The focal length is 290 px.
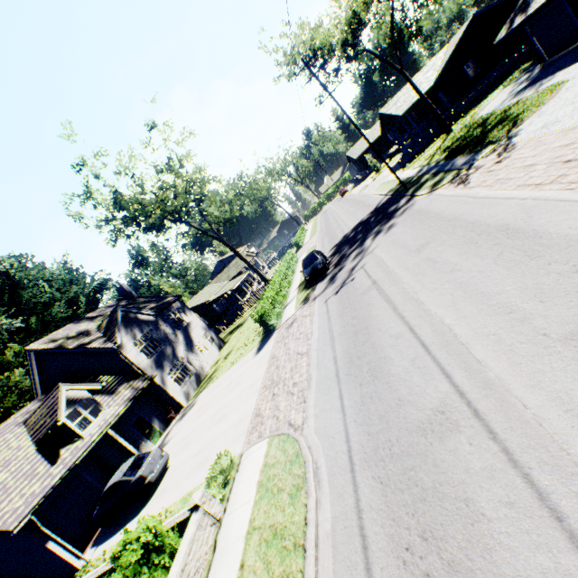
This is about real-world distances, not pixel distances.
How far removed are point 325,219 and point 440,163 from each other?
119 feet

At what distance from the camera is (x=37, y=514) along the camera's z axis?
14406 mm

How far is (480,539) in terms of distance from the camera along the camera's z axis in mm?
3727

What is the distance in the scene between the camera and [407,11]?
24.9 meters

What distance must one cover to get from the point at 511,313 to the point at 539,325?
0.69 m

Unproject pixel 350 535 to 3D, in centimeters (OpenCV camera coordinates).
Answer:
(108, 430, 505)

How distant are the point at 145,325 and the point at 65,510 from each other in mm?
12716

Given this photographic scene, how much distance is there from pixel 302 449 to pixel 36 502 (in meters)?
13.5

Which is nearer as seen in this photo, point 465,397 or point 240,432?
point 465,397

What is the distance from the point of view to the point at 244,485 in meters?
8.34

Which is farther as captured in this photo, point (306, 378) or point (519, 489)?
point (306, 378)

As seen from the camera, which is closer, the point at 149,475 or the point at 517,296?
the point at 517,296

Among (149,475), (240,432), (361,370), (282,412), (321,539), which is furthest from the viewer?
(149,475)

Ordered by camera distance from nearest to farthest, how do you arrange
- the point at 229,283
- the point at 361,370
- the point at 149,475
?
the point at 361,370
the point at 149,475
the point at 229,283

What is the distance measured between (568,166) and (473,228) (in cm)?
283

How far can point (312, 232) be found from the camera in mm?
54500

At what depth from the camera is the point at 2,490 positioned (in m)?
13.3

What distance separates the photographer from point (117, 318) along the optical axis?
72.6ft

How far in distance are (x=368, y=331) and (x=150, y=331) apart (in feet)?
69.1

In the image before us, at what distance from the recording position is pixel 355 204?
1571 inches

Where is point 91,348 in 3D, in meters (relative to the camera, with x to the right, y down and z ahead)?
(-14.15, 4.24, 20.72)

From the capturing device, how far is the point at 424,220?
1433 centimetres
